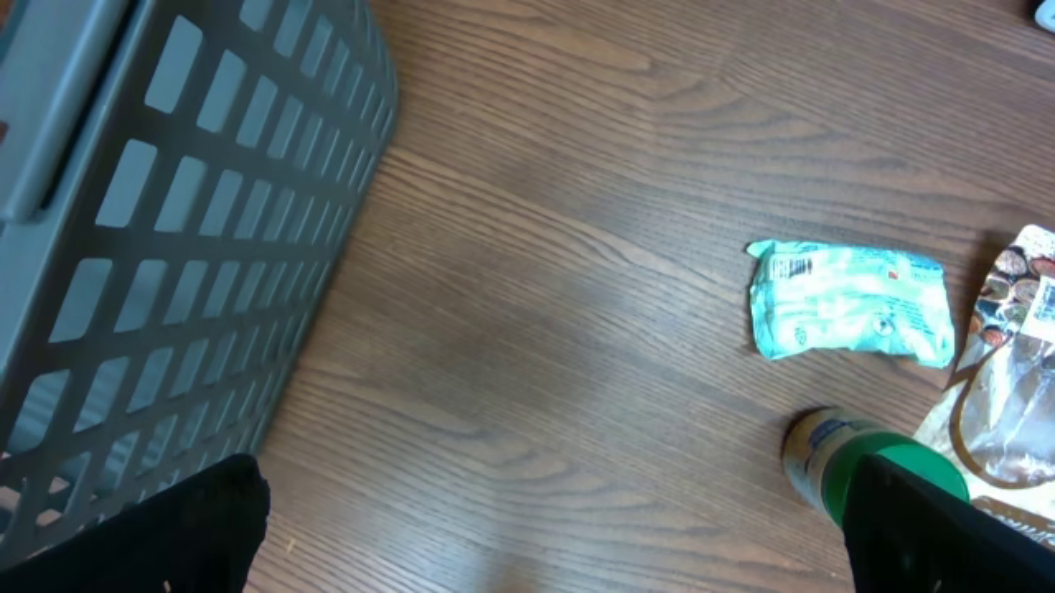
Is the grey basket at column 218, row 121's pixel x-coordinate less than half the image width? Answer: yes
Would panning the wrist camera slightly right bring the grey basket at column 218, row 121 nearer the image centre? Answer: no
If the camera pans steadily, which direction, left or right, keeps the green packet at column 841, row 295 in view the longest? Answer: right
